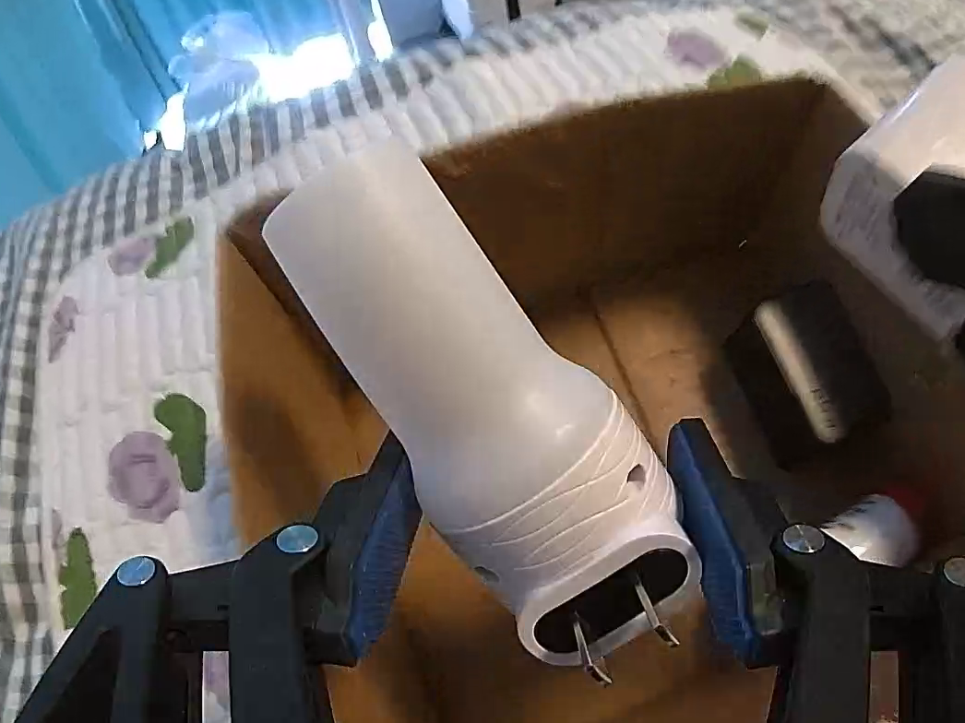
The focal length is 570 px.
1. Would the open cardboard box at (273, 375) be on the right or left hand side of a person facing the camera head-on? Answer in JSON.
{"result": "right"}
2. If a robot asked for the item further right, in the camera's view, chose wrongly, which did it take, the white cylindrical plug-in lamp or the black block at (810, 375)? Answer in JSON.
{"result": "the white cylindrical plug-in lamp"}
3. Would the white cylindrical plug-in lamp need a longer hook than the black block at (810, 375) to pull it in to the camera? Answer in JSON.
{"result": "no"}
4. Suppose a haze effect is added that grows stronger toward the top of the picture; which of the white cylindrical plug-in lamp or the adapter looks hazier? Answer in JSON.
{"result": "the adapter"}
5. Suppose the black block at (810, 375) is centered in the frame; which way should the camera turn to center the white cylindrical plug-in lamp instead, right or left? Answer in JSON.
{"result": "left"}
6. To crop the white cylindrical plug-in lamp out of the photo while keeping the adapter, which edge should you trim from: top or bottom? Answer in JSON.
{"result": "bottom"}
